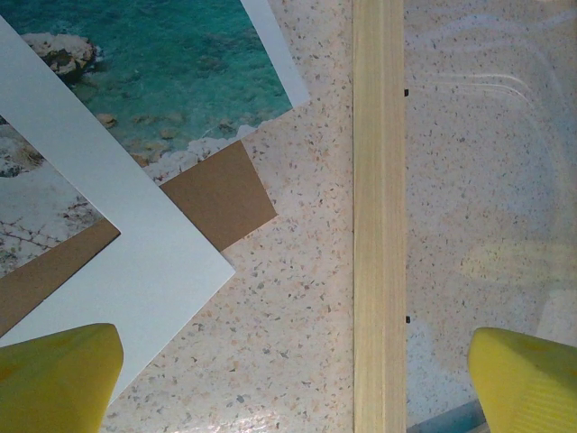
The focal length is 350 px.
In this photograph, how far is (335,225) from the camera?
212mm

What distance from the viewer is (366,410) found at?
0.679ft

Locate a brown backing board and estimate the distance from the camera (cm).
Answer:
[221, 203], 17.4 cm

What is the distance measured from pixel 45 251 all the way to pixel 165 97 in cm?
8.2

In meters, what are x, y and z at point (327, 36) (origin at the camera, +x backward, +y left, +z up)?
(-0.210, -0.024, 0.108)

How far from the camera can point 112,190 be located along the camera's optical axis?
0.149 meters

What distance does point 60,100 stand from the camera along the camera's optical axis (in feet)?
0.456

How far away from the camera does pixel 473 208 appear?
283mm

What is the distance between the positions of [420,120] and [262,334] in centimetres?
18.3

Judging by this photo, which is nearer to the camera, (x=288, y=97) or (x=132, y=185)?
(x=132, y=185)

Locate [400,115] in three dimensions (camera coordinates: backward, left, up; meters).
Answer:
(-0.218, -0.070, 0.062)

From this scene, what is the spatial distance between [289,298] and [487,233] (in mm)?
195

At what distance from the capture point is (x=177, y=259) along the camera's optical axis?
6.39 inches

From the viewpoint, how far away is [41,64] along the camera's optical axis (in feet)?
0.447

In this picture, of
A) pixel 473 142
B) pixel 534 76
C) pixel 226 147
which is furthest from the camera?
pixel 534 76

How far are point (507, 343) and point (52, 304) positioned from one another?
155 mm

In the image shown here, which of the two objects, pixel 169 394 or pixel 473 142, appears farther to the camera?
pixel 473 142

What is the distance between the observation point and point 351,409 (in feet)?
0.706
